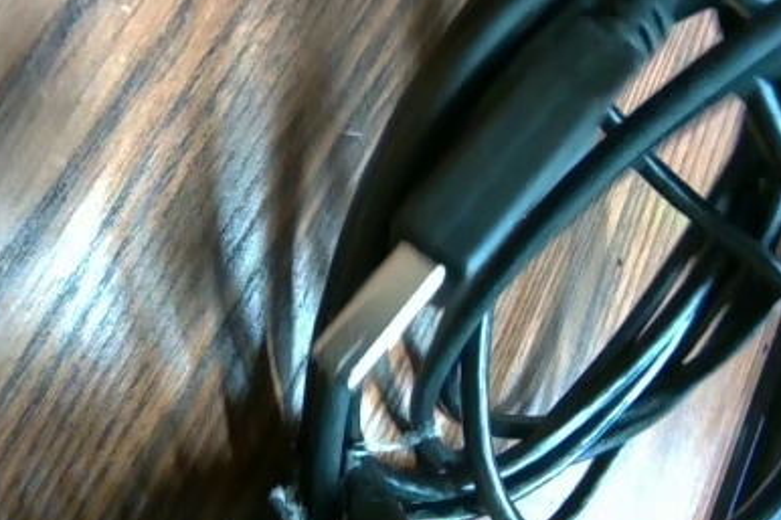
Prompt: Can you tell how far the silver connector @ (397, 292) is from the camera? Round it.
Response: Looks like 3 inches.

